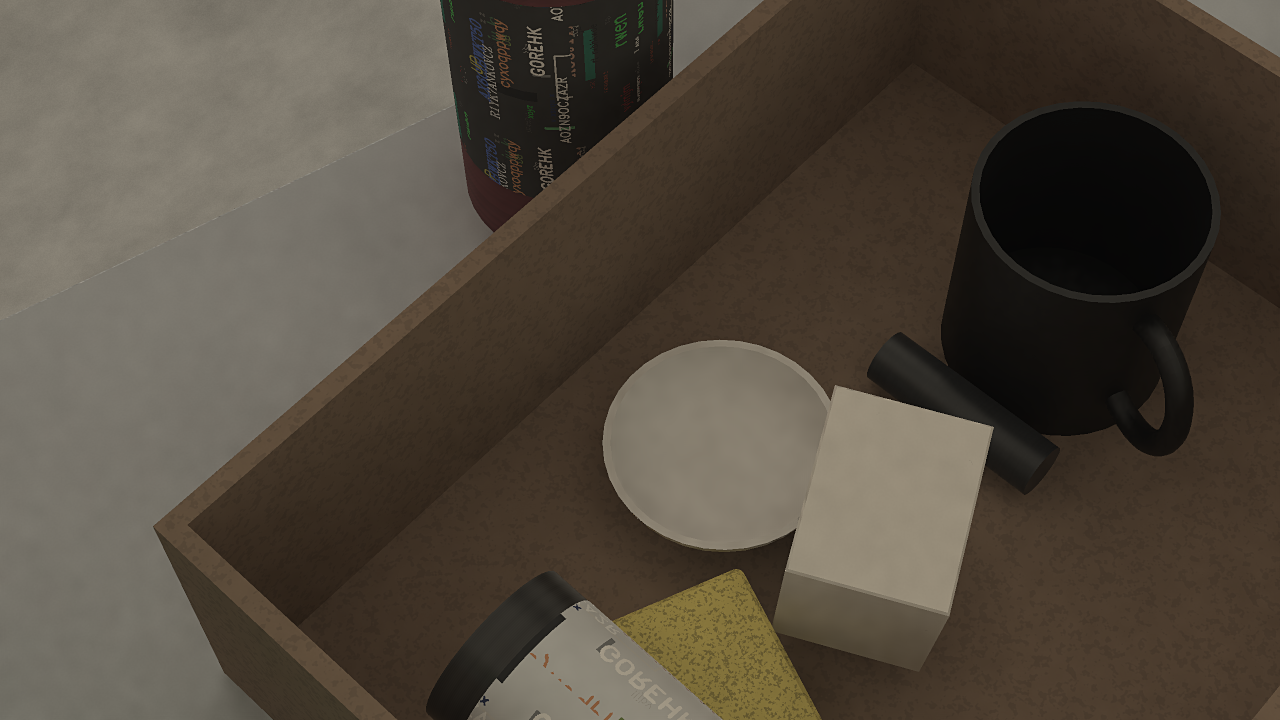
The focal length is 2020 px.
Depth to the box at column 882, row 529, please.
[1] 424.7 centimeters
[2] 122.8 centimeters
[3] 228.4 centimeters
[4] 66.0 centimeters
4
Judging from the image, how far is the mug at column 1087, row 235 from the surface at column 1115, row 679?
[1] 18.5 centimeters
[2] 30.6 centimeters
1
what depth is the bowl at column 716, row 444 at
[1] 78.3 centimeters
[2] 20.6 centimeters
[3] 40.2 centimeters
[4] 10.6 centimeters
1
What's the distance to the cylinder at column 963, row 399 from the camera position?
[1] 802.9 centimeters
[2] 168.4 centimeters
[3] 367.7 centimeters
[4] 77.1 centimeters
4
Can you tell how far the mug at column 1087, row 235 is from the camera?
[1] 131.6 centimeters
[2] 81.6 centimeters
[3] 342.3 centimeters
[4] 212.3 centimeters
2
